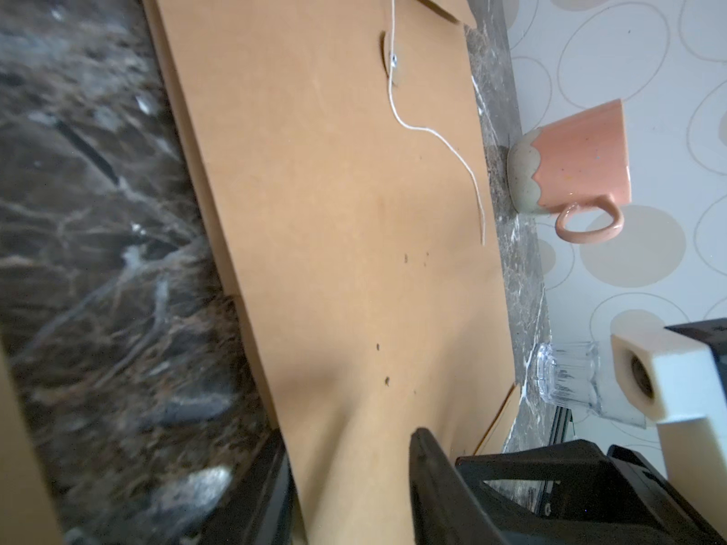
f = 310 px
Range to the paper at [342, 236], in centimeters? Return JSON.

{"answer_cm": 11.9}

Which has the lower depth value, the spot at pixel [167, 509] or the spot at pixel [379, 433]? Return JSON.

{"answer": "spot at pixel [167, 509]"}

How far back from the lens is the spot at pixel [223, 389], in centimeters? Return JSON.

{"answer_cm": 8.4}

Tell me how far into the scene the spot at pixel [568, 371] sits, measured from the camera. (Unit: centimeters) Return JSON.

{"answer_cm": 35.5}

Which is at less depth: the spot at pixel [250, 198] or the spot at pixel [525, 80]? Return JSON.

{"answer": "spot at pixel [250, 198]"}

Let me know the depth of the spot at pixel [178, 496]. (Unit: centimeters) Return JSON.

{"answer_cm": 7.3}

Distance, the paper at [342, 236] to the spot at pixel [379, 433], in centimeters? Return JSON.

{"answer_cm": 7.9}

